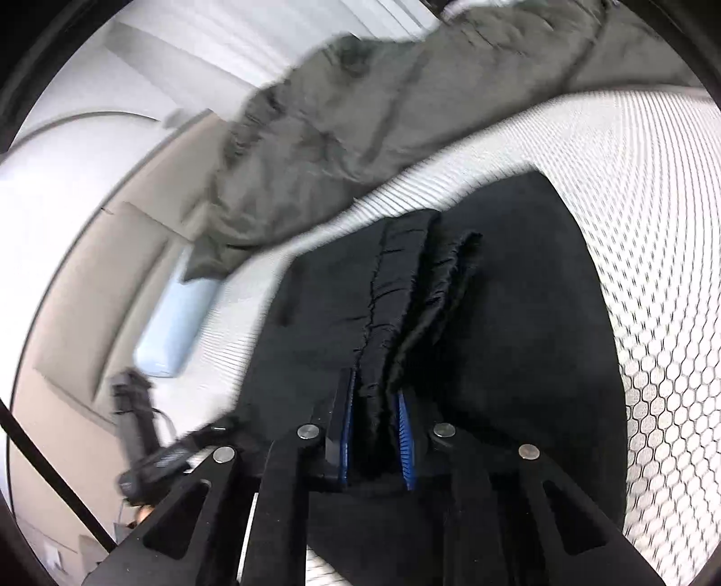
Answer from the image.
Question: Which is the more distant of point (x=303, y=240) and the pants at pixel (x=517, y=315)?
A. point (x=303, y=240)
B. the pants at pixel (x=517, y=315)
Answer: A

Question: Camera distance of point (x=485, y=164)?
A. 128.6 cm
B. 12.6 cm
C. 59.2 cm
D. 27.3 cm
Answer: D

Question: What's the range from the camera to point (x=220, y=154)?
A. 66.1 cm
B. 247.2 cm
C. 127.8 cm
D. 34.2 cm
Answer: A

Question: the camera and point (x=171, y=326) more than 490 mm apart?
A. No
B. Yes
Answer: B

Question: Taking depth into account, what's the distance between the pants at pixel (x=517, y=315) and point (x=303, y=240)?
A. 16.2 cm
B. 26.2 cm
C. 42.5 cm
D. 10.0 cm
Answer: C

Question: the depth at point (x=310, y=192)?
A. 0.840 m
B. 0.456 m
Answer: B

